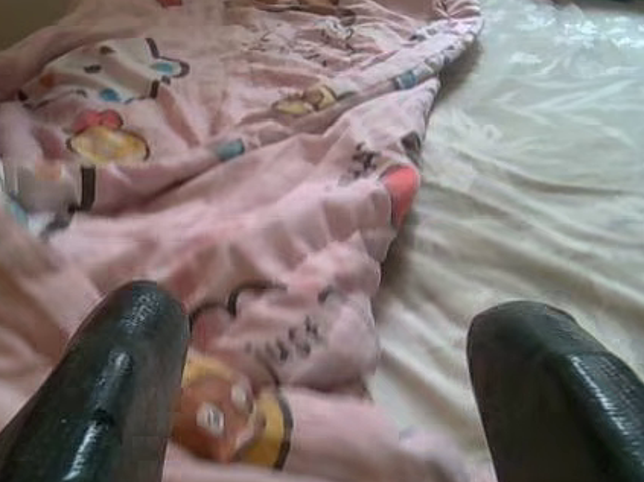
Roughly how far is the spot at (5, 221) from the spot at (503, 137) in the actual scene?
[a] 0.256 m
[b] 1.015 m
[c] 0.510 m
c
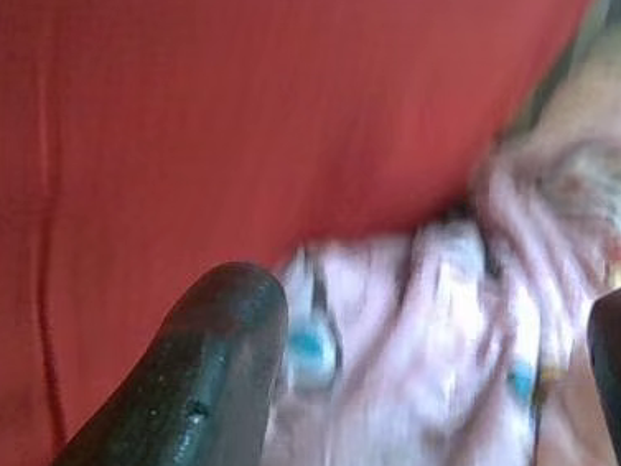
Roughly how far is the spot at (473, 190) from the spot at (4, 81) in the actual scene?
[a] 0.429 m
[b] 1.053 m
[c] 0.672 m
c
